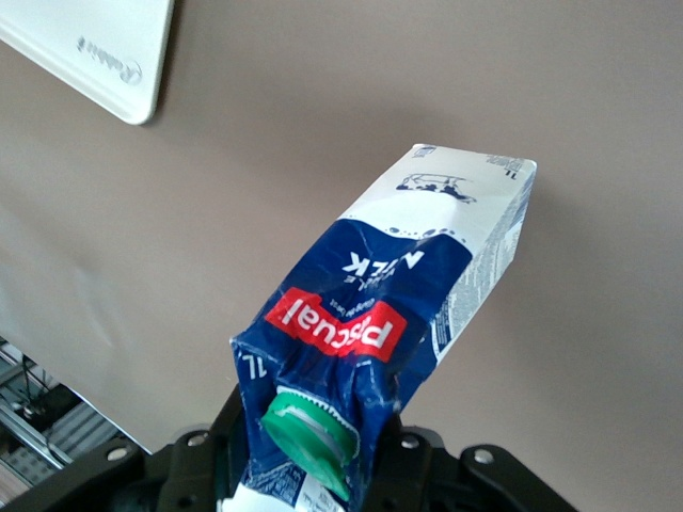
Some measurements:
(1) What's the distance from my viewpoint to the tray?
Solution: Looks like 44.2 centimetres.
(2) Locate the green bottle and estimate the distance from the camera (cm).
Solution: This image doesn't seem to have a green bottle in it.
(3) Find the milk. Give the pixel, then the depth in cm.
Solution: (404, 309), 13.5 centimetres
